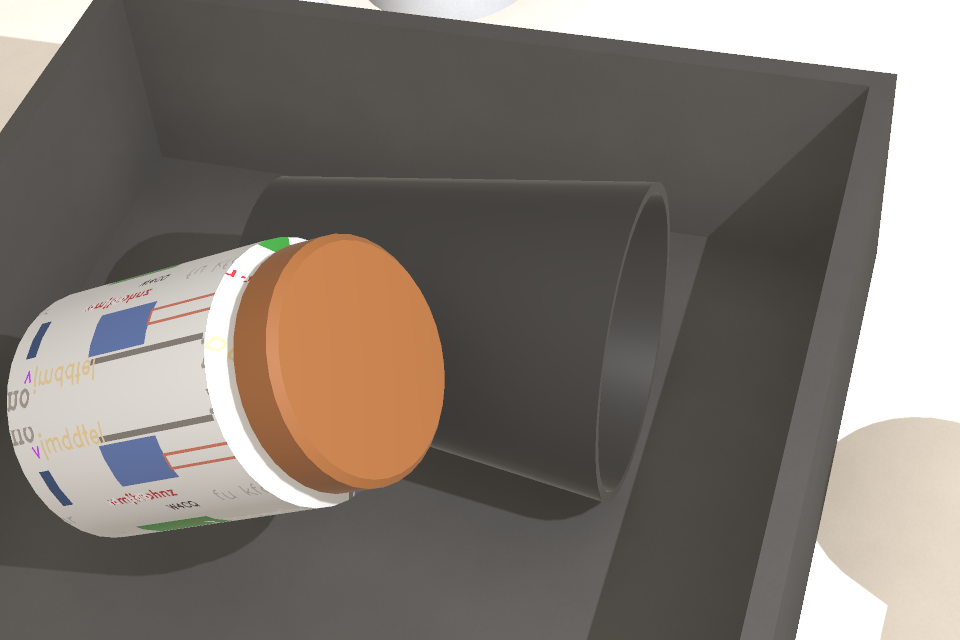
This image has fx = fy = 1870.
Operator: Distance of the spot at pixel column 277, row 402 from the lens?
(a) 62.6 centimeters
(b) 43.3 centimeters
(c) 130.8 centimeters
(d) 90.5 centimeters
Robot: b
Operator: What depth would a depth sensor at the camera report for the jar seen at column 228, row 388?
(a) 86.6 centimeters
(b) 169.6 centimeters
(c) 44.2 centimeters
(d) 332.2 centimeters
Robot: c
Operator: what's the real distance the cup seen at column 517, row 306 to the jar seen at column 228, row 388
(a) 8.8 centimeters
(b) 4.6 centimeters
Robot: a
